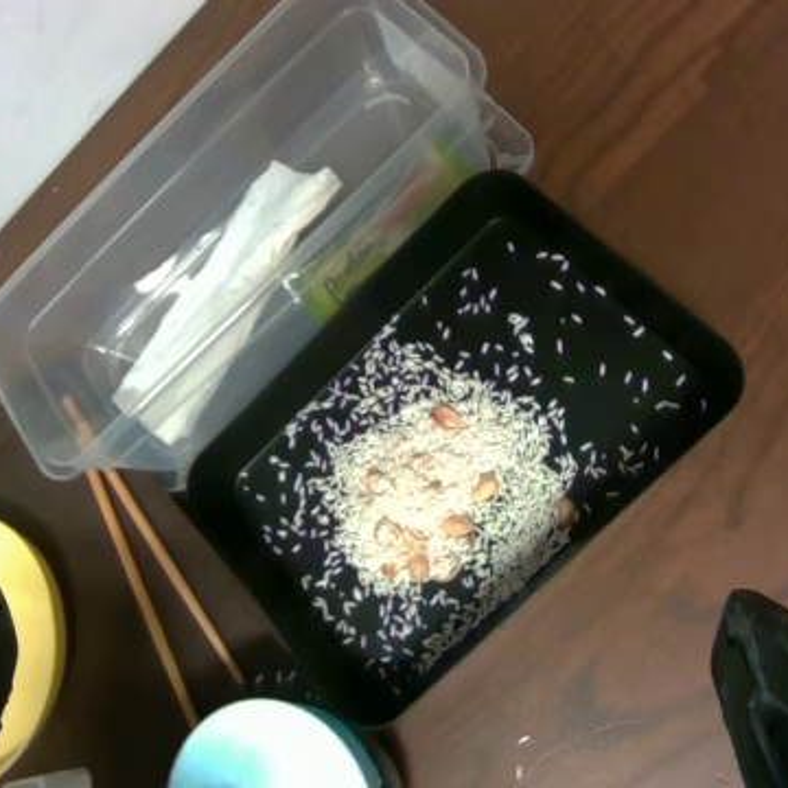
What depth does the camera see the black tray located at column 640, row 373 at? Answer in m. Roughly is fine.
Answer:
0.38
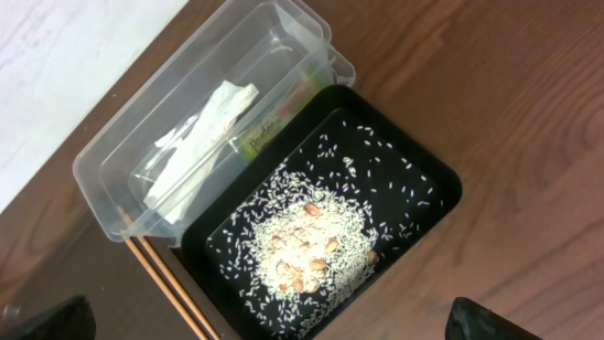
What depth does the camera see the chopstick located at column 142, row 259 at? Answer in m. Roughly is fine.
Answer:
0.48
